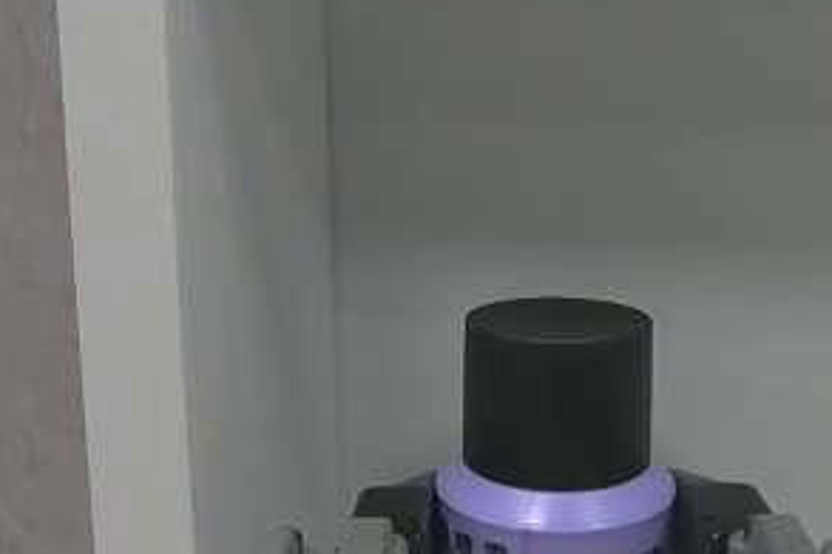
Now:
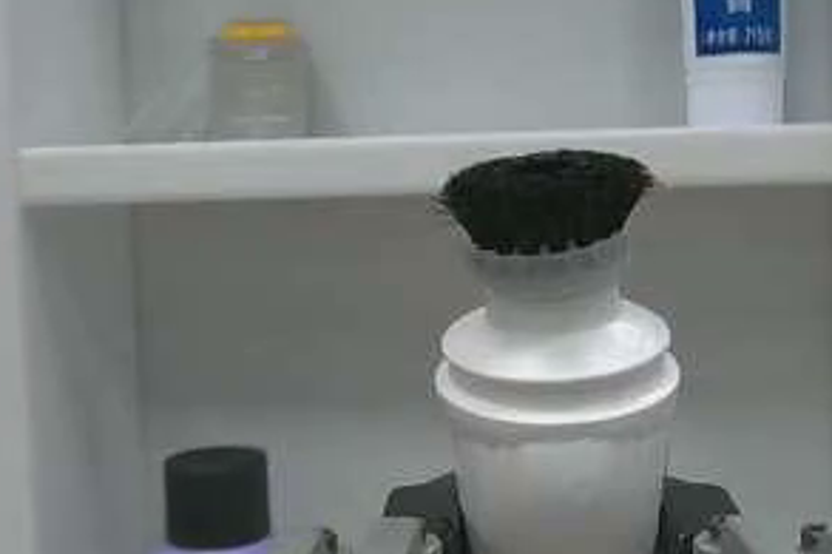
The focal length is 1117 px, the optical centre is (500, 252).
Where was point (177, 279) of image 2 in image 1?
[393, 30]
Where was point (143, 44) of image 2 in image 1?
out of view
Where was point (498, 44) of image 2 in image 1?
out of view
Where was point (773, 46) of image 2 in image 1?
out of view
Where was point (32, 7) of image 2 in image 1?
out of view
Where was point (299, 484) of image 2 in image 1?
hidden
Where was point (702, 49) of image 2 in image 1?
out of view
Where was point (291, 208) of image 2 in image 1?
out of view
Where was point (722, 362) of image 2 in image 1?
out of view
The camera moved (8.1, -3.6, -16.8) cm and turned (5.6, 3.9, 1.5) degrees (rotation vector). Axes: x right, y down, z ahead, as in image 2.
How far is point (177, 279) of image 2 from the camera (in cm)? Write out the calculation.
Same point in image 1: (393, 30)
Lens distortion: small
With the camera's turn undone = (393, 30) rotated by (-5.6, -3.9, -1.5) degrees = (313, 144)
Shift in x = 313 - 177 = 136 px
Pixels from centre = 313 - 500 = -187 px
Depth = (focal length * move right - pixels from centre * move ahead) / shift = (1117 * 8.1 - (-187) * (-16.8)) / 136 = (9047.7 - 3141.6) / 136 = 5906.1 / 136 = 43.4 cm
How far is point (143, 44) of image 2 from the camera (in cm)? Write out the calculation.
Same point in image 1: out of view, so can't triangulate
Depth by eye: about 41.3 cm
